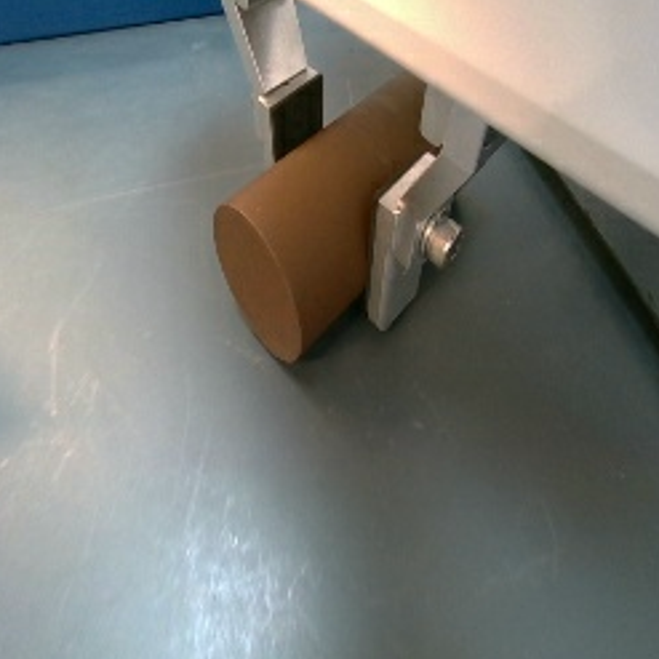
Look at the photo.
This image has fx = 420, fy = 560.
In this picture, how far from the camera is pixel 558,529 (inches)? 4.5 inches
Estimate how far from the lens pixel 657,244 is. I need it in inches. 5.6 inches
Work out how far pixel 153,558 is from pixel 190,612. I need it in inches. 0.6 inches
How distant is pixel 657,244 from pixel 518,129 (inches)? 4.3 inches
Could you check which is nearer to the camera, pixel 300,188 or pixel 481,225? Pixel 300,188
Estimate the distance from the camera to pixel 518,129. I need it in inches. 2.7 inches
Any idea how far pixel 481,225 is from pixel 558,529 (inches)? 3.6 inches
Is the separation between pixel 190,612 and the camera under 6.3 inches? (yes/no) Yes
